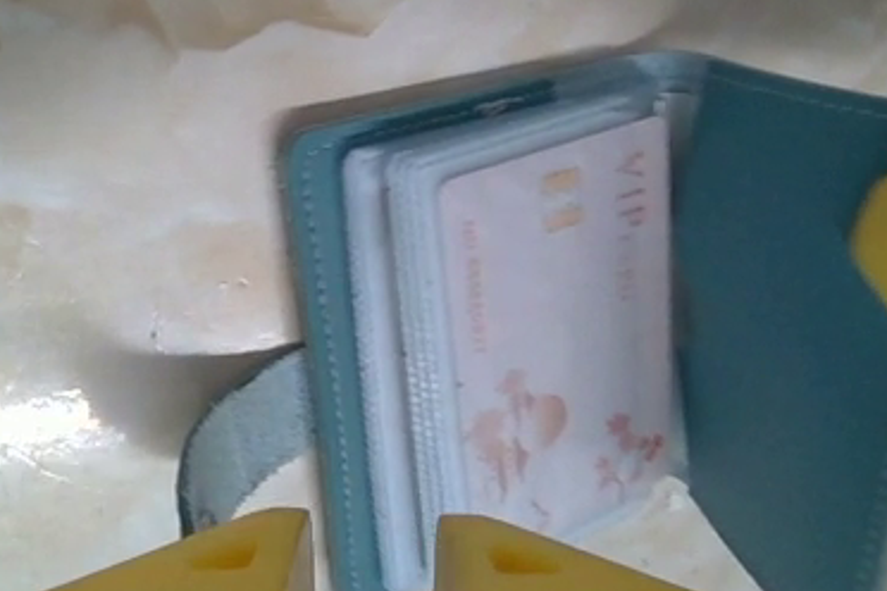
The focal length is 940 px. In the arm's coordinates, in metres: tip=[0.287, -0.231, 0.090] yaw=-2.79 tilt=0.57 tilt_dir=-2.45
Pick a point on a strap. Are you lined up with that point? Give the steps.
Strap: pixel (253, 432)
Where the gripper would land: (139, 312)
Offset right in the picture ≈ 0.019 m
Offset up in the picture ≈ -0.027 m
Picture right, in the arm's axes = (cos(yaw), sin(yaw)) = (cos(-2.79), sin(-2.79)) = (-0.939, -0.344)
Picture up, in the arm's axes = (-sin(yaw), cos(yaw)) = (0.344, -0.939)
Move = offset right × picture right + offset up × picture up = 0.019 × (-0.939, -0.344) + (-0.027) × (0.344, -0.939) = (-0.027, 0.019) m
New position = tip + move = (0.287, -0.231) + (-0.027, 0.019) = (0.260, -0.212) m
Distance to move = √((-0.027)² + 0.019²) = 0.033 m
Lined up (within 0.02 m)? 0.033 ≥ 0.02, so no
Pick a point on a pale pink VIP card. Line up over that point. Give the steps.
Pale pink VIP card: pixel (556, 237)
Where the gripper would land: (139, 312)
Offset right in the picture ≈ 0.076 m
Offset up in the picture ≈ 0.006 m
Picture right, in the arm's axes = (cos(yaw), sin(yaw)) = (cos(-2.79), sin(-2.79)) = (-0.939, -0.344)
Picture up, in the arm's axes = (-sin(yaw), cos(yaw)) = (0.344, -0.939)
Move = offset right × picture right + offset up × picture up = 0.076 × (-0.939, -0.344) + 0.006 × (0.344, -0.939) = (-0.069, -0.032) m
New position = tip + move = (0.287, -0.231) + (-0.069, -0.032) = (0.218, -0.263) m
Distance to move = √((-0.069)² + (-0.032)²) = 0.076 m
Lined up to begin with (within 0.02 m)? 0.076 ≥ 0.02, so no
